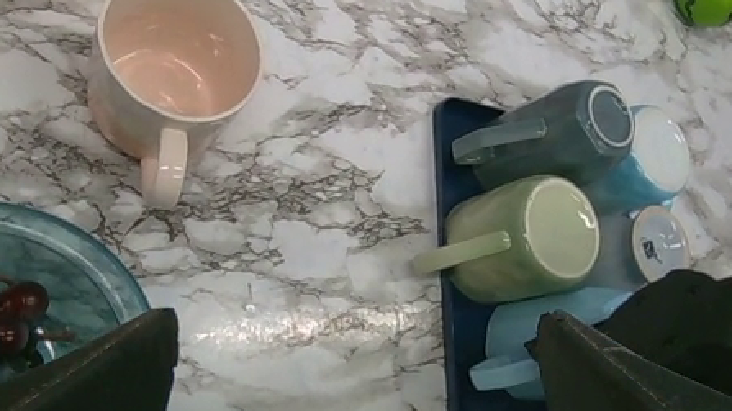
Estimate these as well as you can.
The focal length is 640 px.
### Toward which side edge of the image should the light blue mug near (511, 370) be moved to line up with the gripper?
left

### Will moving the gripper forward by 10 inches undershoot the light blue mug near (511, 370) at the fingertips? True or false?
false

